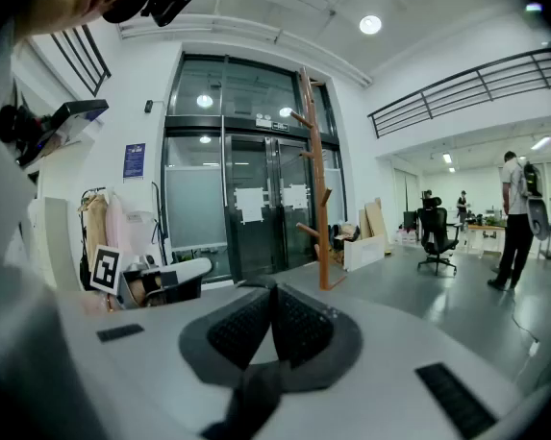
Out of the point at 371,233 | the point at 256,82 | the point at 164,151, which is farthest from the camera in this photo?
the point at 371,233

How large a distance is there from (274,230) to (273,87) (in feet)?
10.97

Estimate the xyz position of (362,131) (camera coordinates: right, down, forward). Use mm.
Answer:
(2488, -2498, 3376)

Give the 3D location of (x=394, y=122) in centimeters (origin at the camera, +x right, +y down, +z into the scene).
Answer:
(354.5, -281.0, 304.7)

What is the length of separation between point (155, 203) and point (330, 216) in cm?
326.9

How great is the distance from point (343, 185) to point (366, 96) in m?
3.52

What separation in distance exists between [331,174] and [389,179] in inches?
108.66

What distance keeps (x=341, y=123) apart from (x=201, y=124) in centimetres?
327.3

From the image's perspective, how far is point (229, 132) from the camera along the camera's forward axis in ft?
7.13

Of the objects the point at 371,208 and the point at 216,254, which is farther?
the point at 371,208

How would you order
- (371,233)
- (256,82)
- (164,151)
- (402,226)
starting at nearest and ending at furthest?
(164,151), (256,82), (371,233), (402,226)

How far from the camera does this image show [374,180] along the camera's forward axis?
3.62 meters

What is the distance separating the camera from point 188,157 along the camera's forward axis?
6.621ft

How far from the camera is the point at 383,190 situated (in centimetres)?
388.4

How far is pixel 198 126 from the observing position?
1.95 metres

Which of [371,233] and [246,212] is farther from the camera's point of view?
[371,233]

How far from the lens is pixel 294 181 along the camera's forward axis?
2.78 m

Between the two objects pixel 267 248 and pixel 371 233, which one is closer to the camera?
pixel 267 248

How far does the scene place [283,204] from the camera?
103.68 inches

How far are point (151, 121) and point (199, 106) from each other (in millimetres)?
988

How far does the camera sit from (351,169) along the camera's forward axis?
3.15m

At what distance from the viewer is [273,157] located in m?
2.53

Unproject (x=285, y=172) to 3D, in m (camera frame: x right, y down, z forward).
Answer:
(0.187, -0.908, 2.676)
